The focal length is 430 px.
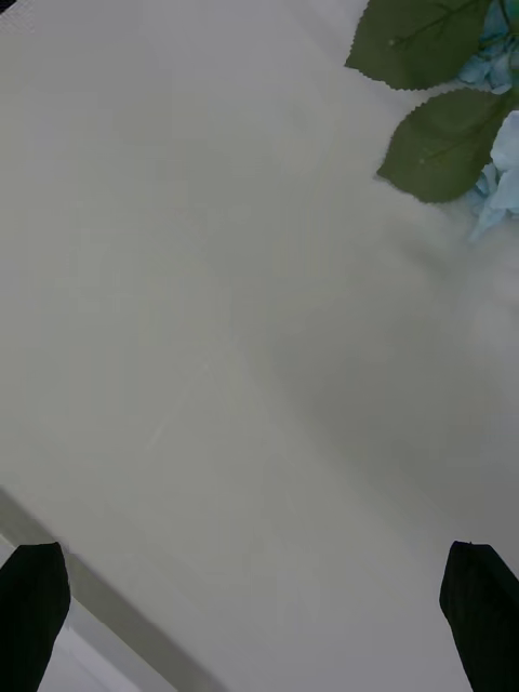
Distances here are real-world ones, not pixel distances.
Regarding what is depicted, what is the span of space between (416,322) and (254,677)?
30.7 centimetres

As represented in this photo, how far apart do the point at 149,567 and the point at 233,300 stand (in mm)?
212

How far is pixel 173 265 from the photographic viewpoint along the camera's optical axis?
323 millimetres

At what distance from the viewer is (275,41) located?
0.334 meters

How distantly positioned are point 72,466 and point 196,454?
0.298 feet

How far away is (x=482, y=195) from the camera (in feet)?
1.150

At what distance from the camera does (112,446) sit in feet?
1.035

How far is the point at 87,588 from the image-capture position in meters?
0.312

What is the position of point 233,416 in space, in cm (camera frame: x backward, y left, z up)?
(-32.6, 1.9, -5.4)

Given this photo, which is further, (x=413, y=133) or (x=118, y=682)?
(x=413, y=133)

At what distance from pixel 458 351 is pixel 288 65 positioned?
10.62 inches

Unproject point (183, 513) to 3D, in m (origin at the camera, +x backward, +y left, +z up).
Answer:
(-0.321, 0.056, -0.127)

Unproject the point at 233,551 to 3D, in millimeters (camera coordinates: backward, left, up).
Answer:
(-324, 19, -158)

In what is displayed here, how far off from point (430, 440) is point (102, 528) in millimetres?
265

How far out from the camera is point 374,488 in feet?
1.109

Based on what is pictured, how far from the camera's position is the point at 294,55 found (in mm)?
336

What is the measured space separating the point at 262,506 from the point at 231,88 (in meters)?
0.328

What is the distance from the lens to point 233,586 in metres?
0.324

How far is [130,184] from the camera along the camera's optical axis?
320 mm
